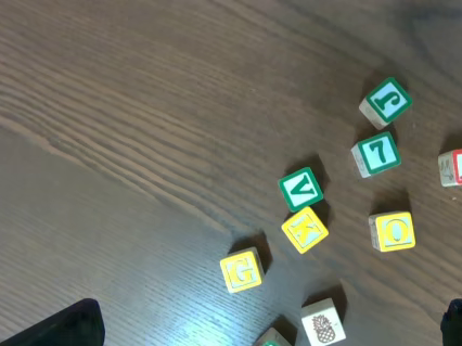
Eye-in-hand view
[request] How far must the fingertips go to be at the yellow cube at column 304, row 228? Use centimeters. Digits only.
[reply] 20.7
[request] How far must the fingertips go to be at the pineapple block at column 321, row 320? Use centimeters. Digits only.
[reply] 21.8
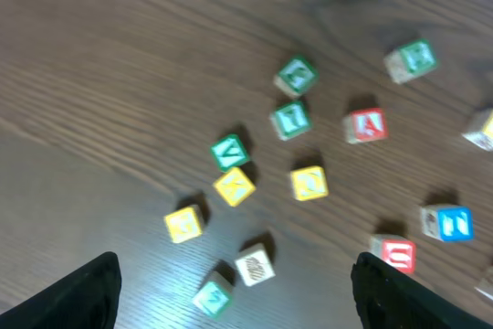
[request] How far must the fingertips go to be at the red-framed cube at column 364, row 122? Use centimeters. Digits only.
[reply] 25.2
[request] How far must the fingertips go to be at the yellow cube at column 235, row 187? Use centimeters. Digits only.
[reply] 20.7
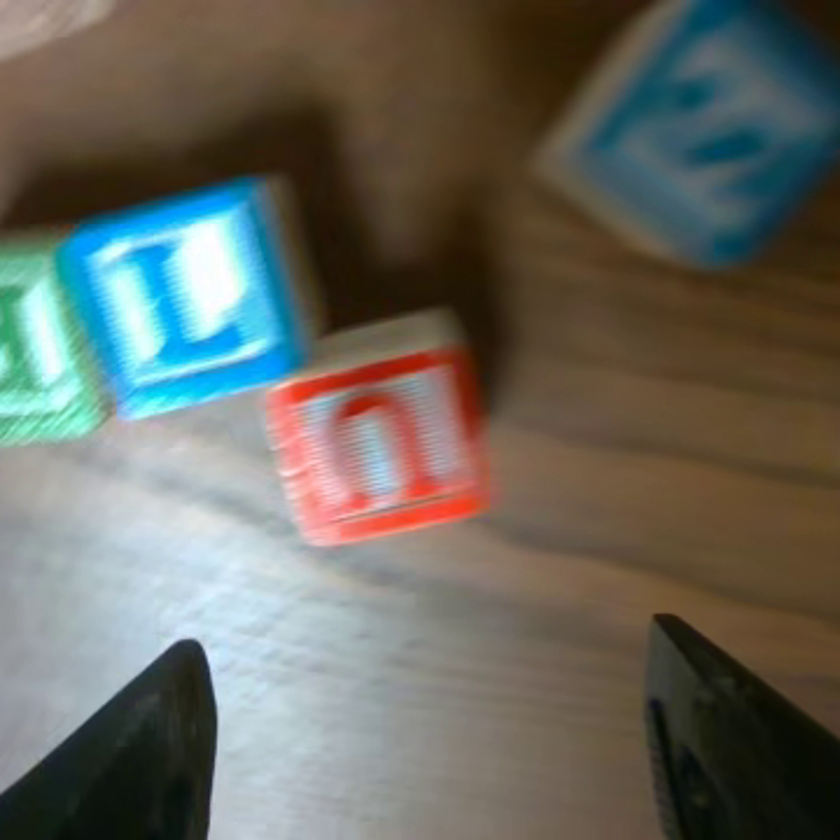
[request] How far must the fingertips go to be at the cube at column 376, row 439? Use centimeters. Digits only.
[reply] 4.5
